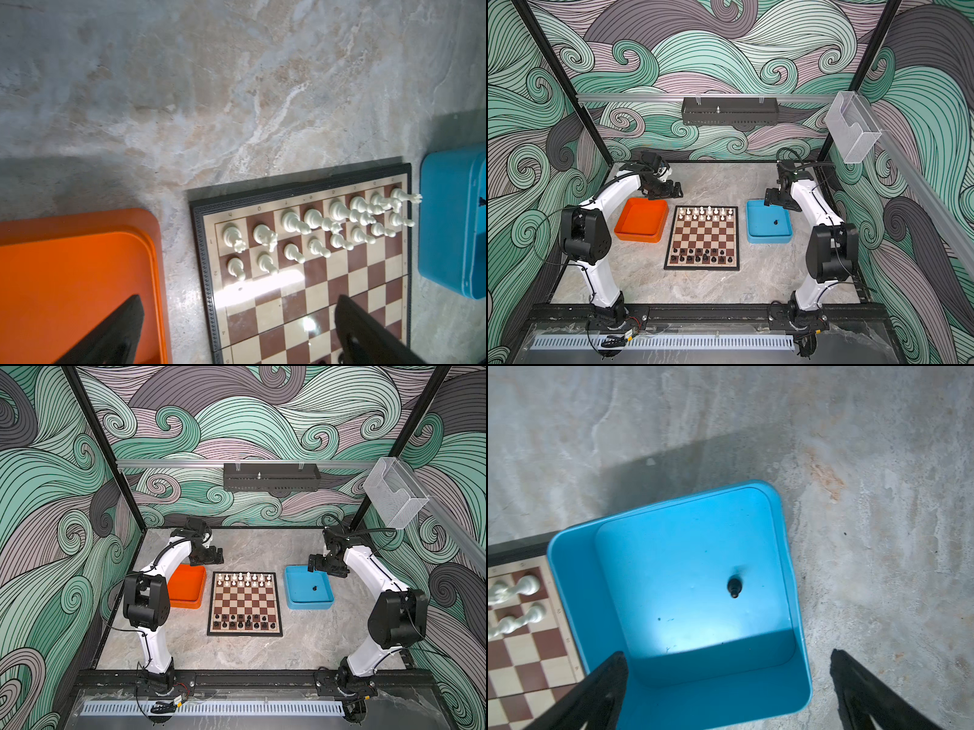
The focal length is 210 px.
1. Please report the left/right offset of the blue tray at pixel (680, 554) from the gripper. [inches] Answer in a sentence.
The horizontal offset in the image from the tool tip to the blue tray at pixel (680, 554) is 1.8 inches left.
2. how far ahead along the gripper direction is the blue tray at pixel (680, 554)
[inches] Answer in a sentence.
The remaining forward travel before the fingers are even with the blue tray at pixel (680, 554) is 4.9 inches.
